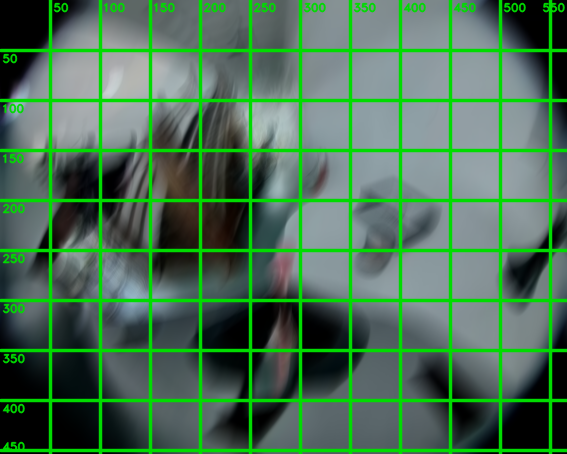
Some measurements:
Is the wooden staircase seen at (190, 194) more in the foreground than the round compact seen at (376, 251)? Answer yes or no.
no
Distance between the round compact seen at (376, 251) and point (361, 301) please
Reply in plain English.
Measured point to point, the round compact seen at (376, 251) and point (361, 301) are 81mm apart.
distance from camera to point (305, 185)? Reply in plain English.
From the lens, point (305, 185) is about 2303mm away.
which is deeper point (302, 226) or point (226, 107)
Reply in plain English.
Out of point (302, 226) and point (226, 107), the one further from the camera is point (226, 107).
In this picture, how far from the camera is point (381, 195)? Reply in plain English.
From the viewpoint of this photo, point (381, 195) is 295mm away.
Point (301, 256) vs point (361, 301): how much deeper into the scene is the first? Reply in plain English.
In this image, point (301, 256) is behind point (361, 301) by roughly 91mm.
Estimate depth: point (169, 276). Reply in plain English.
Seen from the camera, point (169, 276) lies at a depth of 1349mm.
